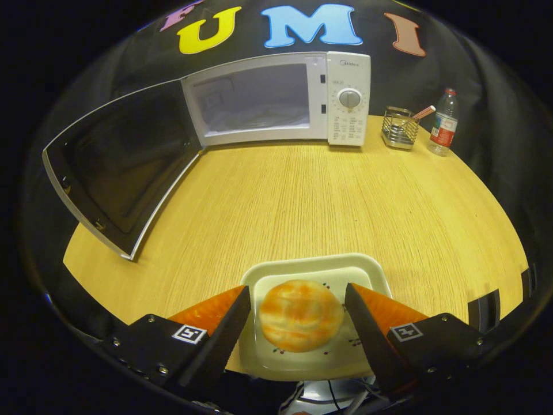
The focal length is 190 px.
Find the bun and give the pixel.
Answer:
[302, 314]

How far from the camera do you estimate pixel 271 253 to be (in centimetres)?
23.6

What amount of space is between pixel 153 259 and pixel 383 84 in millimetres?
860

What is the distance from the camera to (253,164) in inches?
14.89

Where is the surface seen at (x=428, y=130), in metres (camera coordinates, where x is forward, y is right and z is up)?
(0.498, 0.577, 0.362)

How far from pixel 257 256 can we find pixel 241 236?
0.04 m

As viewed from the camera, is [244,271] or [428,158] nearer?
[244,271]

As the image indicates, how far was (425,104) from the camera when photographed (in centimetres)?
43.9

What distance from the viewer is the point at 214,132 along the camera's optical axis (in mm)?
437

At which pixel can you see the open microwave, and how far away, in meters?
(271, 98), 0.349 meters

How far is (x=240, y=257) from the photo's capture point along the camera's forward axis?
0.786 feet

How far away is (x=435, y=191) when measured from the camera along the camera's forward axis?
0.26 metres

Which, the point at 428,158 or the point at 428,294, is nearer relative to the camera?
the point at 428,294

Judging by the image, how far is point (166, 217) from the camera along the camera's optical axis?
319mm

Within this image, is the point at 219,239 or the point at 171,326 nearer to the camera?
the point at 171,326

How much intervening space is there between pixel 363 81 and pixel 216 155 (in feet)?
1.22

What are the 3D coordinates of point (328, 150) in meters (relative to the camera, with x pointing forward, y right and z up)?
(0.375, 0.107, 0.140)

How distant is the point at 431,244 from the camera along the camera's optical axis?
195mm

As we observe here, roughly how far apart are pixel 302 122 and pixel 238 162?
17.3 centimetres

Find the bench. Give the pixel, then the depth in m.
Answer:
(299,195), 0.301 m
